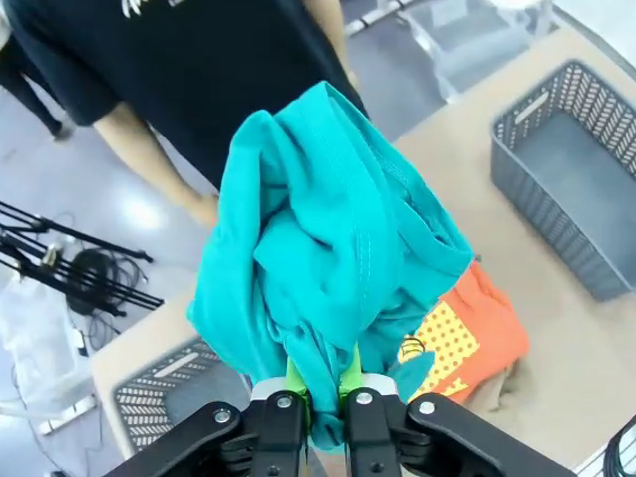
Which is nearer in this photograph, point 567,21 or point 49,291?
point 567,21

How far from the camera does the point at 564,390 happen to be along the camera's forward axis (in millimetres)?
472

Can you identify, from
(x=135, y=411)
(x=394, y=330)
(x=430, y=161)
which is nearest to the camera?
(x=394, y=330)

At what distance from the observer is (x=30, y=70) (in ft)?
6.416

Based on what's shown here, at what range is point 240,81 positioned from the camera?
534mm

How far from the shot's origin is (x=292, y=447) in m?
0.085

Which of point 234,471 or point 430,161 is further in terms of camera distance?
point 430,161

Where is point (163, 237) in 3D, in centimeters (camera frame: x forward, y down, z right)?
(181.9, -0.3, -72.4)

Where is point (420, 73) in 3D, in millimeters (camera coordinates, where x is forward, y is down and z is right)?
(1724, -750, 471)

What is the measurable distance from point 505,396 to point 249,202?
511mm

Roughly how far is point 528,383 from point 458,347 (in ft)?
0.492

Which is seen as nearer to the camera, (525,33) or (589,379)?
(589,379)

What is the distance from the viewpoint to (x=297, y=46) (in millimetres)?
535

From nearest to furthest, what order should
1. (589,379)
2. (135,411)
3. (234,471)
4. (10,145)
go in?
(234,471) → (589,379) → (135,411) → (10,145)

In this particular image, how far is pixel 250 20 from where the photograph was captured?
1.545 feet

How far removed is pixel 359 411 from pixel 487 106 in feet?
2.189

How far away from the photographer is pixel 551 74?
493mm

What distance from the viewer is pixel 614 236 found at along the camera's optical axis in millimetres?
509

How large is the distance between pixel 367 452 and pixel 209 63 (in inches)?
20.35

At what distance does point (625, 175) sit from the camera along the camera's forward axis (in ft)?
1.732

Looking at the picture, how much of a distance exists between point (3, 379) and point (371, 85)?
270.8 centimetres

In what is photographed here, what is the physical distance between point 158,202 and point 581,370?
73.69 inches

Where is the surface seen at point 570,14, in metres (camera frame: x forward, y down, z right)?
(1.536, -1.105, 1.273)
